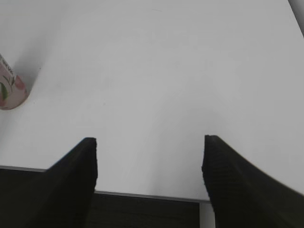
fingertips → the bottle @ (10, 87): 36.6 centimeters
